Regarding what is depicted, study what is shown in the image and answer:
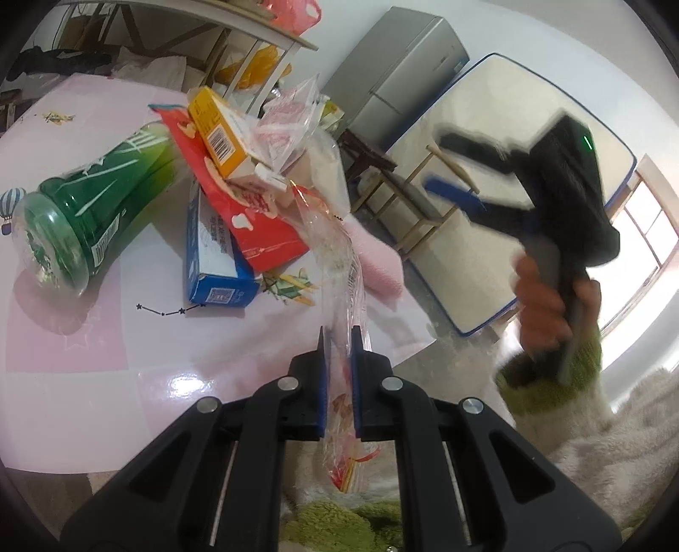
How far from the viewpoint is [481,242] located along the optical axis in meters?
1.438

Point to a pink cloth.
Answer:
(378,263)

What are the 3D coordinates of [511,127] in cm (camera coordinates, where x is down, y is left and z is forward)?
(-97.7, -116.4, 129.1)

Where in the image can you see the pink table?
[85, 340]

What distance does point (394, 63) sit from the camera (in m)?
1.376

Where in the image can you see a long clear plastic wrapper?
[335, 272]

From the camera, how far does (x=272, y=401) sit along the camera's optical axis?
0.068 m

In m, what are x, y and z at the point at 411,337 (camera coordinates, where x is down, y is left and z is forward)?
(0.079, -0.084, 0.295)

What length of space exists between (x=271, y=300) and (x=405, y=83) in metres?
1.982

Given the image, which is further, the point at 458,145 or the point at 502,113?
the point at 502,113

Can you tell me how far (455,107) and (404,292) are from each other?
1.883m

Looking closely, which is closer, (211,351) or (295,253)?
(211,351)

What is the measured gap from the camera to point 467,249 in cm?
149.0

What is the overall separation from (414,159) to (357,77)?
31.55 inches

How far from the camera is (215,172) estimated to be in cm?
17.7

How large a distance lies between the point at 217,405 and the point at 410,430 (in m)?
0.056

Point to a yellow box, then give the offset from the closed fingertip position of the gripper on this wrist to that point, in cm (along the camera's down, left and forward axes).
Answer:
(217,132), offset (-15.3, 10.5, 5.1)

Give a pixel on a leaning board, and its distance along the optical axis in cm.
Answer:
(509,191), 132.3 cm

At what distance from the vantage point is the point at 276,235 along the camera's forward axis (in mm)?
225

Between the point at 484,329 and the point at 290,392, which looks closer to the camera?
the point at 290,392

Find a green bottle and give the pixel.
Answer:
(93,204)

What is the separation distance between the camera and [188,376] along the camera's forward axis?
12.6 cm

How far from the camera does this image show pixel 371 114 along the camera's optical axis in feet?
5.450
